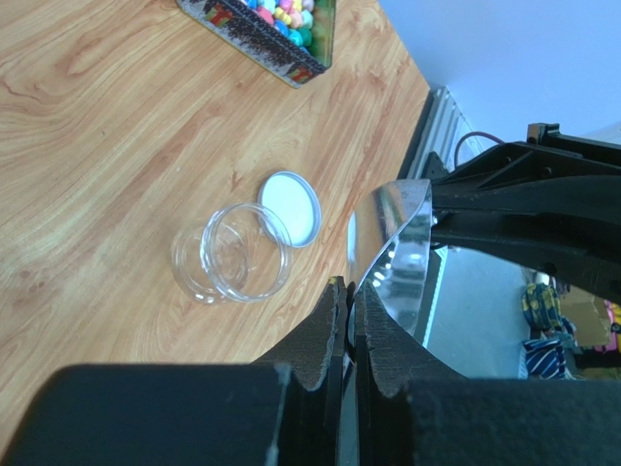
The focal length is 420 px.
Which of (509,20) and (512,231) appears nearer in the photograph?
(512,231)

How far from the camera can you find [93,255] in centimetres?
32.8

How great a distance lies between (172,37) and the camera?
41.9 centimetres

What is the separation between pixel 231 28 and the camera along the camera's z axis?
0.45 metres

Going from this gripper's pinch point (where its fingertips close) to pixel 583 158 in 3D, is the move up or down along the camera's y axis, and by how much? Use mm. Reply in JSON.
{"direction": "up", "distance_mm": 61}

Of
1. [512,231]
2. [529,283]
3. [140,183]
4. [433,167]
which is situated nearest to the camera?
[512,231]

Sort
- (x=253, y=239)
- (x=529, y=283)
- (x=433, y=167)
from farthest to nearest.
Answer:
(x=529, y=283)
(x=433, y=167)
(x=253, y=239)

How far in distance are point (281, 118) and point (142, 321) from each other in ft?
0.91

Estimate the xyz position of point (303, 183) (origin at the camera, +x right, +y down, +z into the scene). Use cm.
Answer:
(-0.7, -5.7, 49.2)

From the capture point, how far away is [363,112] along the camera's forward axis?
62.8 cm

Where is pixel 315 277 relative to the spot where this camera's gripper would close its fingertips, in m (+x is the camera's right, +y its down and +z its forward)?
(-0.008, 0.030, 0.335)

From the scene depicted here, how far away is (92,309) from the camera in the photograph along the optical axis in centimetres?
32.0

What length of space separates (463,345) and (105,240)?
0.57 meters

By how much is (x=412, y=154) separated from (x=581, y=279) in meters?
0.54

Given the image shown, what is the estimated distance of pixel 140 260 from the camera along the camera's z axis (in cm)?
35.1

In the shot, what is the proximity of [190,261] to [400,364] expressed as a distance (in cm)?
32.9

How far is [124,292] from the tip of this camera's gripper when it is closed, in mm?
247

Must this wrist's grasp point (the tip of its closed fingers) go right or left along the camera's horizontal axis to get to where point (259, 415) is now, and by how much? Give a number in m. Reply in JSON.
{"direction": "left", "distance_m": 0.019}

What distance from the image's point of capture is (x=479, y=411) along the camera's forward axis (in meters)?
0.03

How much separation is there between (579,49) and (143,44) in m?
0.74

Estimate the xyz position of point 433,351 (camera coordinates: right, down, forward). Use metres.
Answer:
(0.185, 0.178, 0.613)

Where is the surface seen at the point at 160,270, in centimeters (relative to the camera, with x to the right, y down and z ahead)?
(-12.3, 3.2, 36.1)

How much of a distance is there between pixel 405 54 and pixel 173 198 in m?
0.58

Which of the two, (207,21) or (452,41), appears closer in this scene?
(207,21)

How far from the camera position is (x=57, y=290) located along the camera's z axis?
1.008ft

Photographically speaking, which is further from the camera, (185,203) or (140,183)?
(185,203)

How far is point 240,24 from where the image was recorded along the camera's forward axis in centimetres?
44.0
